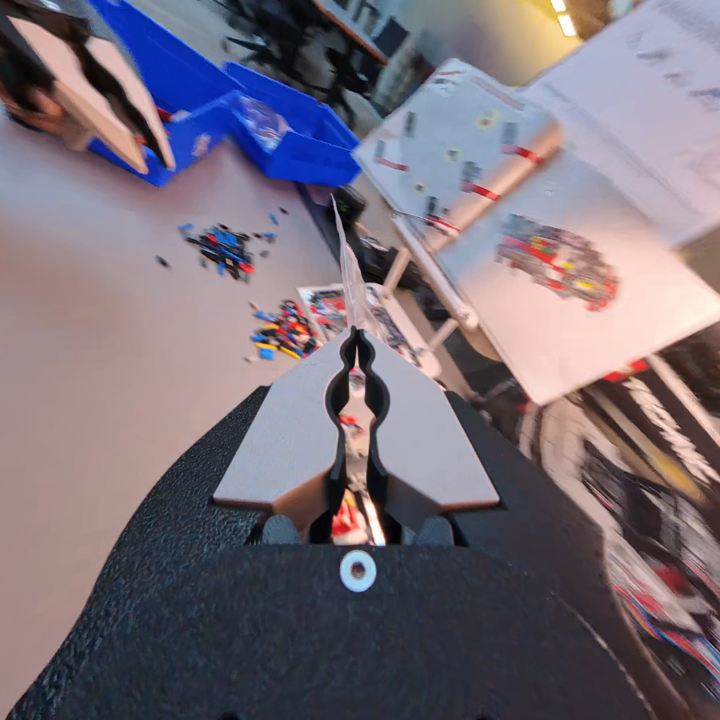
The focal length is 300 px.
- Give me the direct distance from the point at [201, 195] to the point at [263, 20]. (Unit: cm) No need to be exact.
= 352
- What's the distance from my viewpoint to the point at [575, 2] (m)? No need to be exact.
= 3.51
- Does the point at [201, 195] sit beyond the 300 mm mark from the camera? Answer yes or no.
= Yes
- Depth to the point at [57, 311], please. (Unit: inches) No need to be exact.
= 11
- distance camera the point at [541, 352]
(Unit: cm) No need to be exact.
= 35
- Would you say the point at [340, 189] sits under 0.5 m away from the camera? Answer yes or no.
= No
